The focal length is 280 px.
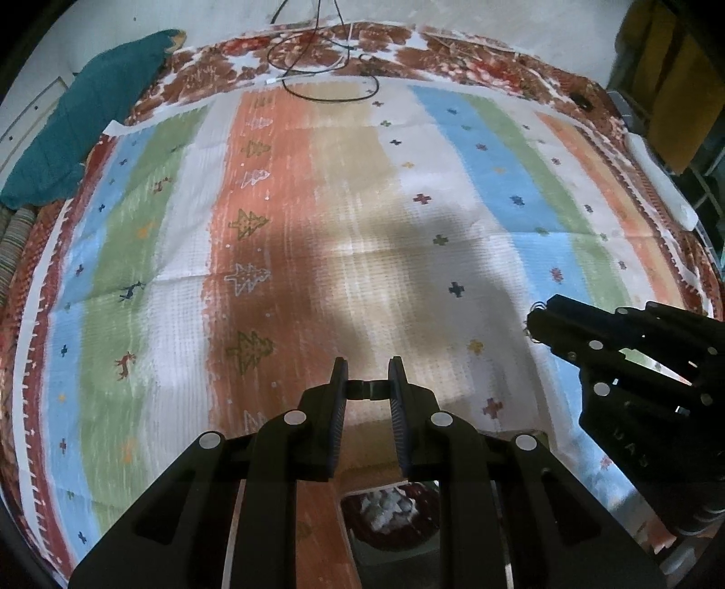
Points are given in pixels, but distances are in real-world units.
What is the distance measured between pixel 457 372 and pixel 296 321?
14.2 centimetres

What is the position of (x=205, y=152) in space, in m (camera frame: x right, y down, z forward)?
(-0.228, -0.206, 0.304)

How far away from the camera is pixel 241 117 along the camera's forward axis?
13.47 inches

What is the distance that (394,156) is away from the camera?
1.064ft

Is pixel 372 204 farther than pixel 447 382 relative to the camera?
Yes

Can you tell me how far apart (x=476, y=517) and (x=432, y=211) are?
0.948 feet

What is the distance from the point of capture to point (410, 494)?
0.170m

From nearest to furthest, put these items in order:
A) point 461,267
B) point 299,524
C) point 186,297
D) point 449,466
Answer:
1. point 449,466
2. point 299,524
3. point 186,297
4. point 461,267

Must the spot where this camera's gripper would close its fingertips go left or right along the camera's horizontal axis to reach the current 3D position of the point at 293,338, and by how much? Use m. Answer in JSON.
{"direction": "left", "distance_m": 0.059}

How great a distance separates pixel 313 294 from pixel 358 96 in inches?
14.91

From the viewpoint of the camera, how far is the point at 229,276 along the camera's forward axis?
23.3 centimetres

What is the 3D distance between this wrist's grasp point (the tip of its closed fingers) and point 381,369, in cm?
8.9

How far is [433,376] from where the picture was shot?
0.717 ft

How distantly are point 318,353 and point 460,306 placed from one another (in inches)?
5.22

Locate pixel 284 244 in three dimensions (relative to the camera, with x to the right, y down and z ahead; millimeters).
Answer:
(-79, -52, 254)

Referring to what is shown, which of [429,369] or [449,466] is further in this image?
[429,369]

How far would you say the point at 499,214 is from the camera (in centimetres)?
29.8

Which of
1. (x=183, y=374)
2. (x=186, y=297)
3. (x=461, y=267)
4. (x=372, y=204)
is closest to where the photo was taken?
(x=183, y=374)

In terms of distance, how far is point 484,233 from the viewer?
28.1 cm

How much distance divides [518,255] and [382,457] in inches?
9.66

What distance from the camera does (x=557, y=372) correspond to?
0.731 ft

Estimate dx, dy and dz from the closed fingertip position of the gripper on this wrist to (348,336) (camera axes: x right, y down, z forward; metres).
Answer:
(-0.015, -0.004, 0.094)

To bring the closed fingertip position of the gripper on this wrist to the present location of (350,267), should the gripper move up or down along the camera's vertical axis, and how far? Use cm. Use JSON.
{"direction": "up", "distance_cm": 6.3}

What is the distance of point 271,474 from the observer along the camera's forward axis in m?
0.051

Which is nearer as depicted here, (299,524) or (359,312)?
(299,524)

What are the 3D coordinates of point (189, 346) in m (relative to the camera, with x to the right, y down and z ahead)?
(-0.152, 0.041, 0.201)

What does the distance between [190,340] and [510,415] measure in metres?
0.286
